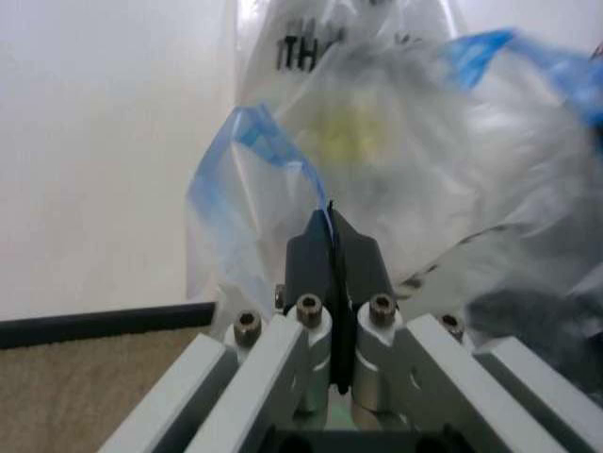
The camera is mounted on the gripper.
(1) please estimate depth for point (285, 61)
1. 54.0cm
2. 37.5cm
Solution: 2.
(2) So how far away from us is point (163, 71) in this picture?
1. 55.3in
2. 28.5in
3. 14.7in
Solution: 3.
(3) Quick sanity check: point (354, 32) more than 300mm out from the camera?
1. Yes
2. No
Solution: 1.
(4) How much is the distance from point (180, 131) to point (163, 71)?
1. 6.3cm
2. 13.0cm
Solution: 1.
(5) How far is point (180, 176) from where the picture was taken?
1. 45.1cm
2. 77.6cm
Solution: 1.
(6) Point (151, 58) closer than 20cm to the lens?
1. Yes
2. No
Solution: 2.
